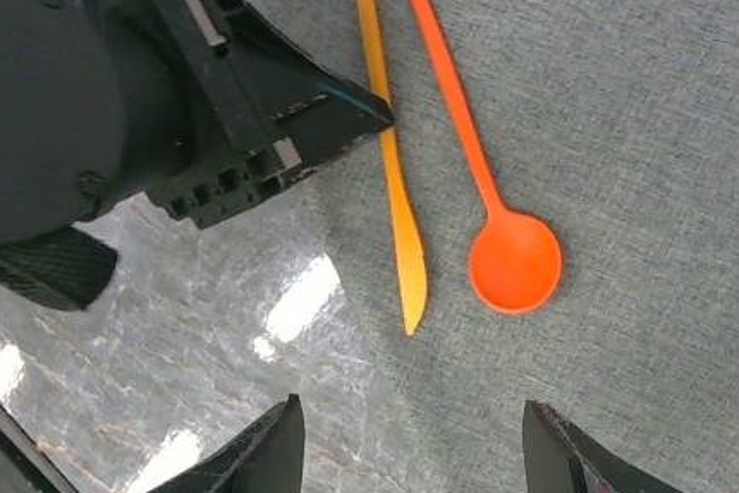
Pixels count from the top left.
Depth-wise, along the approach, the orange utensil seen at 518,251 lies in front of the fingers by 136 mm.
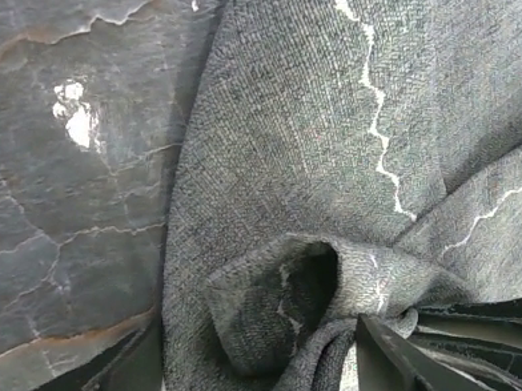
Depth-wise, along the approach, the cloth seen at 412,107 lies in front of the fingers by 68 mm.
